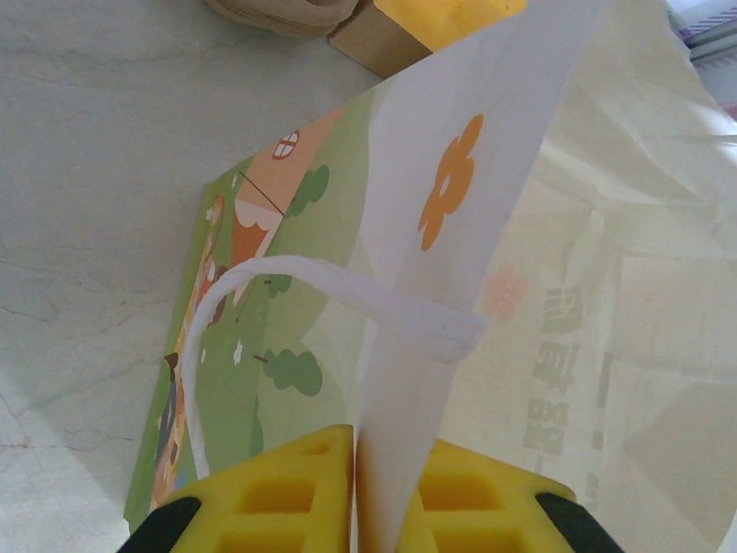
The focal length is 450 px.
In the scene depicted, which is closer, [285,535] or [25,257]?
[285,535]

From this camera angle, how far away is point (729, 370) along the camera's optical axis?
5.61 inches

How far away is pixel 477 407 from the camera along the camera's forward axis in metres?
0.197

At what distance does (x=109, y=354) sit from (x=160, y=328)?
3.1cm

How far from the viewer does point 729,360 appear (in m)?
0.143

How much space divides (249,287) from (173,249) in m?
0.128

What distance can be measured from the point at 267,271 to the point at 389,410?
96 mm

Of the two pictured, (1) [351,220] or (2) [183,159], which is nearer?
(1) [351,220]

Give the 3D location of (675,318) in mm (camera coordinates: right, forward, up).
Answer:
(109, 156, -14)

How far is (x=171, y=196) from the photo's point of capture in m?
0.277

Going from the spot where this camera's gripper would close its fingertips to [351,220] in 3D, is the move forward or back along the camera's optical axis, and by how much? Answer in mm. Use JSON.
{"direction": "forward", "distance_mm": 31}

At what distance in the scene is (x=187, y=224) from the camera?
0.282 m

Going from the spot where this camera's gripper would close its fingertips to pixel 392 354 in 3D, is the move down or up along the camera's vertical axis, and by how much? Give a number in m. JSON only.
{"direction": "up", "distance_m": 0.022}

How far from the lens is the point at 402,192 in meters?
0.105

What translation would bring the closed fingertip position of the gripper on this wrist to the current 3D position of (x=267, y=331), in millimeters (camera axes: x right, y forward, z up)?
(-33, 61, 17)

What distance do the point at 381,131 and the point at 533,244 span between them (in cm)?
10.4

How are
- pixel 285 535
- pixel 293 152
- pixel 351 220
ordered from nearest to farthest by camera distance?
pixel 285 535
pixel 351 220
pixel 293 152

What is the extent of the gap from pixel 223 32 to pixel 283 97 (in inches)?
2.11

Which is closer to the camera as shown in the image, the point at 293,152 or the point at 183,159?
the point at 293,152

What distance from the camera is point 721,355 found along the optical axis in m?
0.145

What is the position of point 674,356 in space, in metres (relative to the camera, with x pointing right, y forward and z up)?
(0.108, 0.154, -0.027)

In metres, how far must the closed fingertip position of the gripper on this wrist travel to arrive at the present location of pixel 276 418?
0.053

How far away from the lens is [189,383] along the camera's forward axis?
21.8 cm

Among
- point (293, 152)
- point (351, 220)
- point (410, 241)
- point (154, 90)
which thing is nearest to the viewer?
point (410, 241)

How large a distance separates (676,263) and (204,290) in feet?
0.675

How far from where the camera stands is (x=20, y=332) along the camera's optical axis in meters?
0.238

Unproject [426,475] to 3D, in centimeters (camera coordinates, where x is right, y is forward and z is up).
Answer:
(1.0, 7.0, -3.1)
